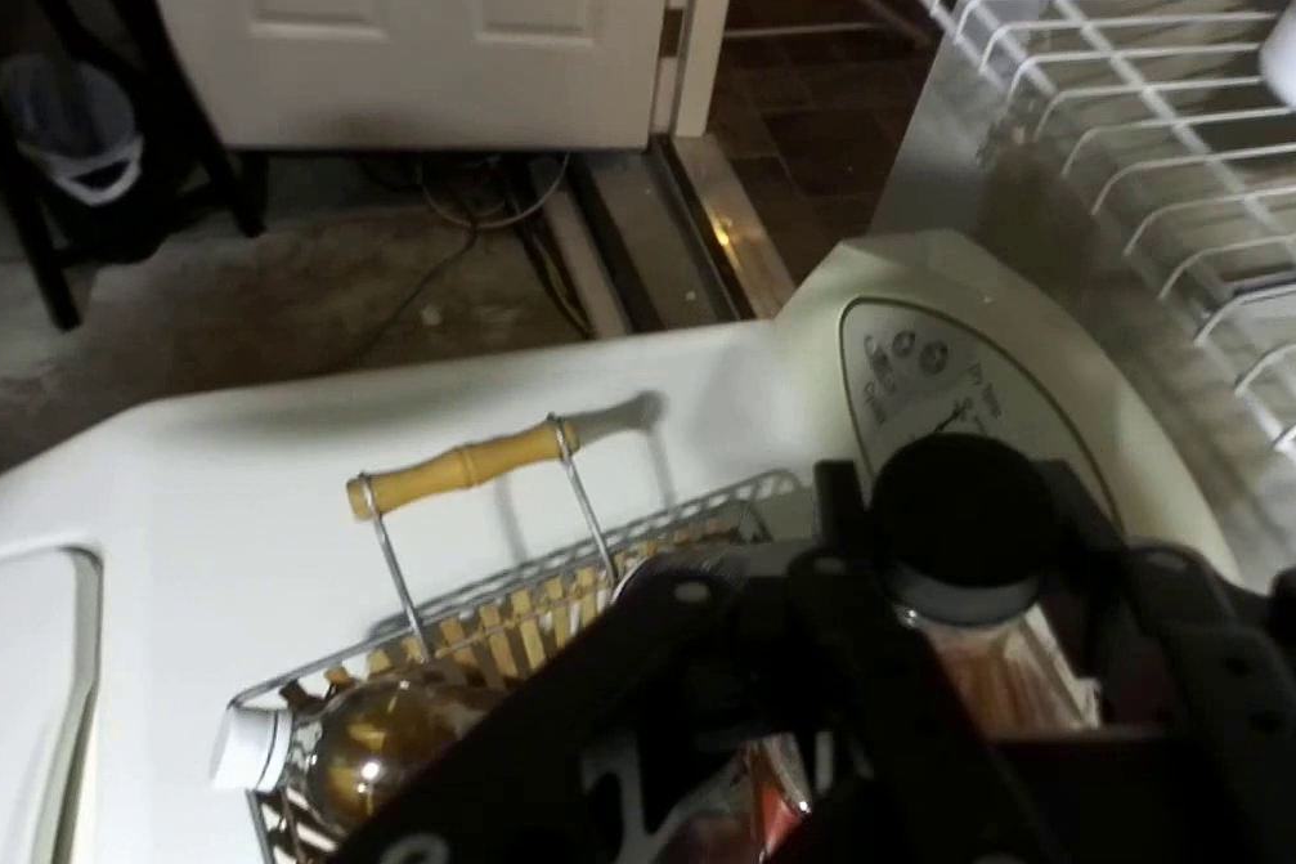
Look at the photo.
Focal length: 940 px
- Compared to the wooden basket handle, does the black cap at x=962, y=511 lie to the left or the right in this wrist-camera image?
(A) right
(B) left
- (A) right
- Imagine the robot picked up the black cap at x=962, y=511 and placed it at the wooden basket handle. Would it have moved the object closer to the camera or farther from the camera?
(A) closer
(B) farther
- (B) farther
- Is the width of the black cap at x=962, y=511 greater than 1 cm?
(A) No
(B) Yes
- (B) Yes
